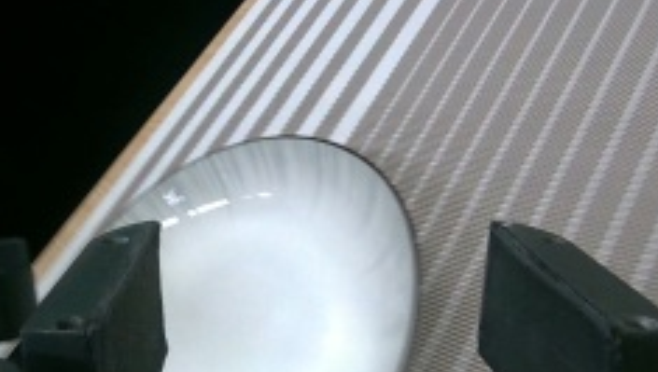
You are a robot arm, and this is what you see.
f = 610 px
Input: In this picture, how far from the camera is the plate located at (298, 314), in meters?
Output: 0.237 meters
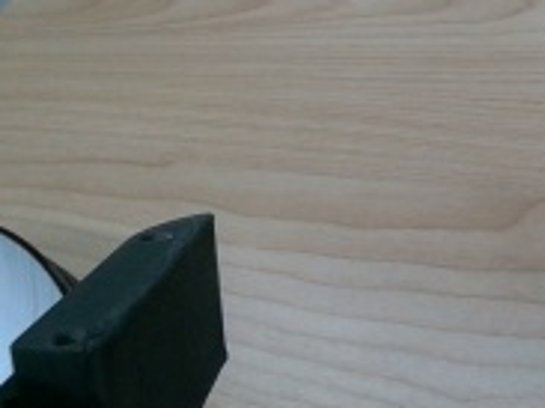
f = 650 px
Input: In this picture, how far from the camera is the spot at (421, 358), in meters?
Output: 0.170 meters
